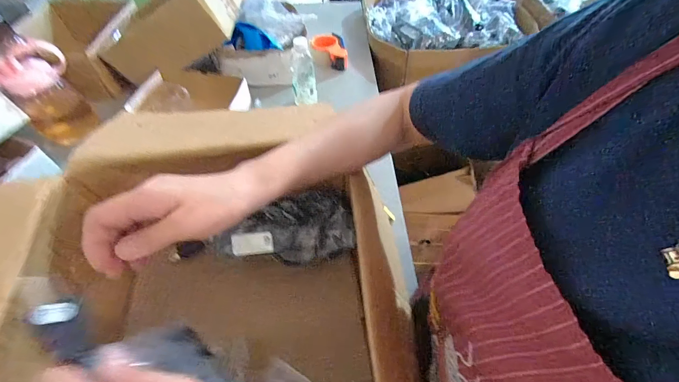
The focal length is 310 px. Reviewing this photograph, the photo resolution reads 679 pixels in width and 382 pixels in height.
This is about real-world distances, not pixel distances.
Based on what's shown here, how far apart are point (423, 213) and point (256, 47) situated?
2.302 feet

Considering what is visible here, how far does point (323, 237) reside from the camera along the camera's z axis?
0.491m

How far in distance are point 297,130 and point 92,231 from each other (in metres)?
0.279

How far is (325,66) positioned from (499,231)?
30.74 inches

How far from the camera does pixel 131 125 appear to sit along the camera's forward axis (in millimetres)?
483

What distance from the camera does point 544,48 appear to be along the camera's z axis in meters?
0.265

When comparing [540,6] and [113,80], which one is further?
[540,6]

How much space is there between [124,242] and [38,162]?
592 mm

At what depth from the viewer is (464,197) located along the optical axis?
982 mm

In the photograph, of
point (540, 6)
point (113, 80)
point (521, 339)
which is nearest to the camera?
point (521, 339)

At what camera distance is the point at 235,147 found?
0.404 metres

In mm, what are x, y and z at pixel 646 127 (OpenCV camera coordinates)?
(191, -39, 193)

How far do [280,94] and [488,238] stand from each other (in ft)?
2.394

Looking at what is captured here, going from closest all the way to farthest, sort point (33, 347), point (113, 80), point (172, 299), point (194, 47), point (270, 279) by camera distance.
point (33, 347), point (172, 299), point (270, 279), point (113, 80), point (194, 47)

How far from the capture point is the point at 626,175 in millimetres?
197

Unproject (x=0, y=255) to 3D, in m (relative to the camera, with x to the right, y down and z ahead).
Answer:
(-0.364, 0.069, 0.333)

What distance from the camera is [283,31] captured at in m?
0.880

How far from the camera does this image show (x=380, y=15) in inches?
41.14

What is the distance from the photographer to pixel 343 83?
85.6 cm

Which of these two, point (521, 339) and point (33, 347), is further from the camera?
point (33, 347)

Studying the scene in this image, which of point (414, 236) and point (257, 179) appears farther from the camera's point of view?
point (414, 236)

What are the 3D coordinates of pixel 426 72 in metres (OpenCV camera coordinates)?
(0.256, -0.348, 0.916)

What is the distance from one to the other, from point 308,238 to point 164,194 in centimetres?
26.4
